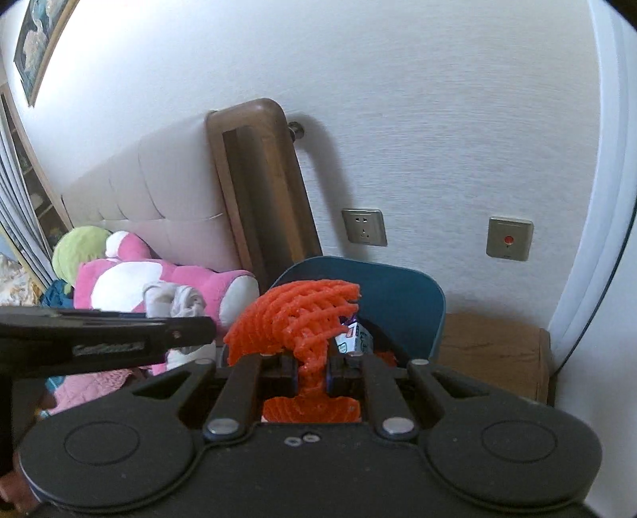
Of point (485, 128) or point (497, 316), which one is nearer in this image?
point (485, 128)

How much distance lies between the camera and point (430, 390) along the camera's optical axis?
0.231 ft

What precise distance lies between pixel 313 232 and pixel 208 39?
0.460m

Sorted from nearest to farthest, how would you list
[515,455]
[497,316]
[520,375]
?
1. [515,455]
2. [520,375]
3. [497,316]

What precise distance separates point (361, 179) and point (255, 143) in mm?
211

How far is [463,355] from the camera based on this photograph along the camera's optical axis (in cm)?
48.6

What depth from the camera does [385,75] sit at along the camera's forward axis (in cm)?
35.5

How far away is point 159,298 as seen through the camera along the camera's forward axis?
0.188 m

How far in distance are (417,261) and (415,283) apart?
255mm

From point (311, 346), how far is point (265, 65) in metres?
0.514

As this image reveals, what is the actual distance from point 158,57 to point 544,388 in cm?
106.7

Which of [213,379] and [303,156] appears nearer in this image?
[213,379]

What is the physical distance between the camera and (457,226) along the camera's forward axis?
467mm

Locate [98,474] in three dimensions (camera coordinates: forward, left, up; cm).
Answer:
(3.3, 3.8, -3.6)

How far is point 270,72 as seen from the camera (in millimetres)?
431

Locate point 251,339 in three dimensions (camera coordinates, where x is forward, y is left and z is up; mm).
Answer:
(128, 26, -29)

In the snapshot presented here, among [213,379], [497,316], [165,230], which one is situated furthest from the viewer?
[165,230]

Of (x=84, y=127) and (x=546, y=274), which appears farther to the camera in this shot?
(x=84, y=127)

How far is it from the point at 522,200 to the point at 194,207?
640 mm

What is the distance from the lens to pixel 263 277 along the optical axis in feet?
2.279

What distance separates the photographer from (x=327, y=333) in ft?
0.374

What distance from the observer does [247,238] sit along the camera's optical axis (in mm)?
621

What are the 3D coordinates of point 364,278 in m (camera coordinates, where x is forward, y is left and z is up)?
(0.386, -0.073, -0.005)
